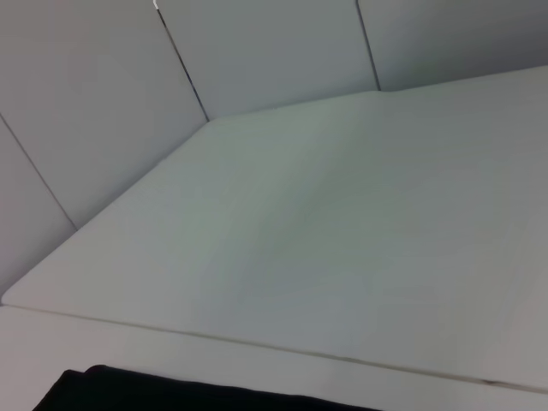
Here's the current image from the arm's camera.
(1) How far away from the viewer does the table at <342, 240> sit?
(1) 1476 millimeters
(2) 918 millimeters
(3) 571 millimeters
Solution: (3)
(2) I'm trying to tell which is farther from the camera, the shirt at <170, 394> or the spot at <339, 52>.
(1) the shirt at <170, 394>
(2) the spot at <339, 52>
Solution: (2)
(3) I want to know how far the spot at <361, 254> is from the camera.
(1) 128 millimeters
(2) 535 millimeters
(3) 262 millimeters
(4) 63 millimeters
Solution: (2)
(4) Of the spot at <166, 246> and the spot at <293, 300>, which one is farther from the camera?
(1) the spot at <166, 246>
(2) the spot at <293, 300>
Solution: (1)
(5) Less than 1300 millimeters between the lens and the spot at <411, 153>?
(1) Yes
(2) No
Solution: (1)
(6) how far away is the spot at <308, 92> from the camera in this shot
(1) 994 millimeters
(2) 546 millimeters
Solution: (1)
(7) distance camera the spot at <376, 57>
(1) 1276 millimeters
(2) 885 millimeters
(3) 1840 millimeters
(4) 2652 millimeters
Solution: (2)
